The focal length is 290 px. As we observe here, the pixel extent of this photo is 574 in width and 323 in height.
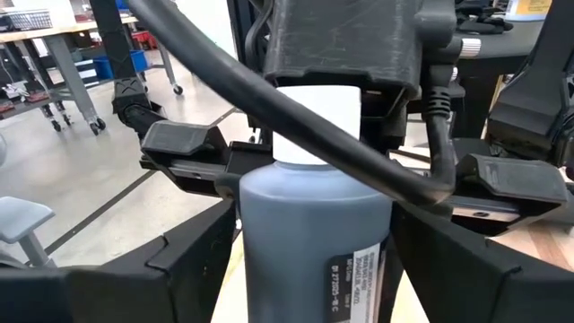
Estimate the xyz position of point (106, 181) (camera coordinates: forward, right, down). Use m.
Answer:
(2.095, -1.312, 0.136)

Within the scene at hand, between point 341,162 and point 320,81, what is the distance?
0.034 metres

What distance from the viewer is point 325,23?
83 millimetres

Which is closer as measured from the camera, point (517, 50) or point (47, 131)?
point (517, 50)

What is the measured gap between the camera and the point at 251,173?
8.7 cm

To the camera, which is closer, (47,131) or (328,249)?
(328,249)

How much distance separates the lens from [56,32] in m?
2.530

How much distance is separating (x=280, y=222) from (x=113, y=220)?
196.7cm

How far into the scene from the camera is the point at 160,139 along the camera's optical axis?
0.122 m

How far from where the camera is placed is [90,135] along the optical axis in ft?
9.465

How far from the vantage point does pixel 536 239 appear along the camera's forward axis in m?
0.352

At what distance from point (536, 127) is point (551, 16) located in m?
0.114

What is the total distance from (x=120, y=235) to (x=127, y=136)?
1450 mm

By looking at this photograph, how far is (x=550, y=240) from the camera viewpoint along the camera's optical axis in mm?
349

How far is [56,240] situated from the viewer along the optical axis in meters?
1.608

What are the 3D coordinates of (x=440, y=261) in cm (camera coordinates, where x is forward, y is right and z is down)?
(7.8, 4.1, 2.7)

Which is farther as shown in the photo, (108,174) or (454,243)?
(108,174)

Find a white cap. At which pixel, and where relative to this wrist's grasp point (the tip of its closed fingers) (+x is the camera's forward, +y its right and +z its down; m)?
(339, 106), offset (-0.032, 0.003, -0.033)
